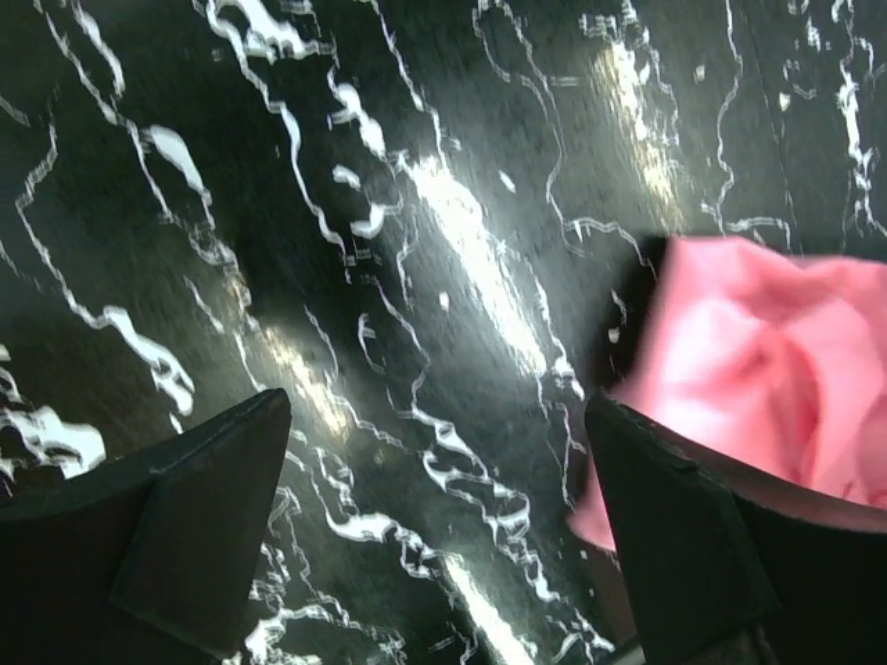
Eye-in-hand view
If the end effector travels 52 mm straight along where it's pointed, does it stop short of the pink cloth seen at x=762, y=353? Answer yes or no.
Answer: Yes
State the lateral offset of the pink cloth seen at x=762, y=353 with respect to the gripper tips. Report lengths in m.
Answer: It's 0.155 m to the right.
